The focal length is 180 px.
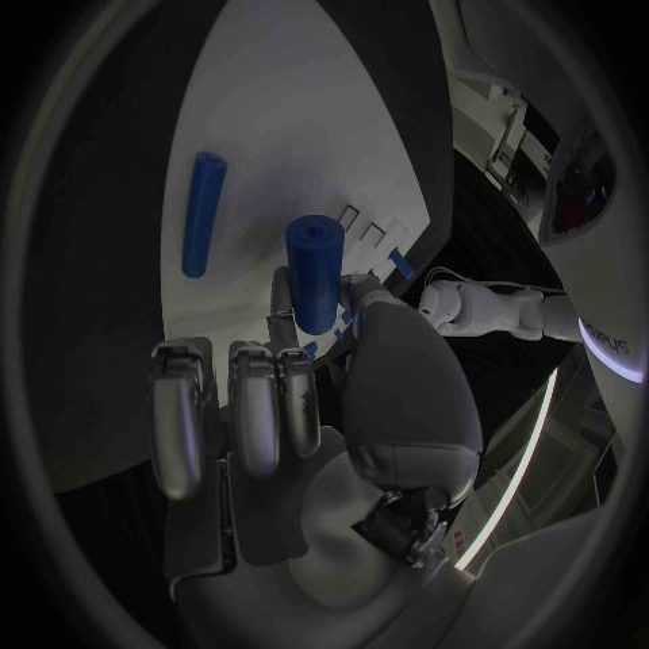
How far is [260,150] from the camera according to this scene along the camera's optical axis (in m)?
0.075

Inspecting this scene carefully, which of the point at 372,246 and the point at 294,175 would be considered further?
the point at 372,246

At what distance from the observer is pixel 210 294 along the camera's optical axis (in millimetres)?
118

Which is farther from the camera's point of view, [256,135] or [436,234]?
[436,234]

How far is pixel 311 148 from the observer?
0.294 feet

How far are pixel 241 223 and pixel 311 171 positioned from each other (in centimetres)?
5.2

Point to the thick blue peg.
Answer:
[314,276]

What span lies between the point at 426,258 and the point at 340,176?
521mm

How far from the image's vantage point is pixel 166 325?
105 mm

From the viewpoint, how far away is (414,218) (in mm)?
247

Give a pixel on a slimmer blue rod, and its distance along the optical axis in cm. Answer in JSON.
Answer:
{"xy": [202, 212], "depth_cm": 6.5}

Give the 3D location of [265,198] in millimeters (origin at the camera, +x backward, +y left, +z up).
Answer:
(-97, 32, 61)

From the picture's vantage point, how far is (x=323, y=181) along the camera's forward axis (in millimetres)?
113

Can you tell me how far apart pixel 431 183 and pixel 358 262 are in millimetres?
163

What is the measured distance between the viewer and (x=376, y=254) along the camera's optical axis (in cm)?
23.9

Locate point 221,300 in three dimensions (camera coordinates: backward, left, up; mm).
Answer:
(-129, 76, 14)

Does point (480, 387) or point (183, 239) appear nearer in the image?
point (183, 239)

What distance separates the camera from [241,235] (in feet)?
0.341

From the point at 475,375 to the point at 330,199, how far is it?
4.386ft
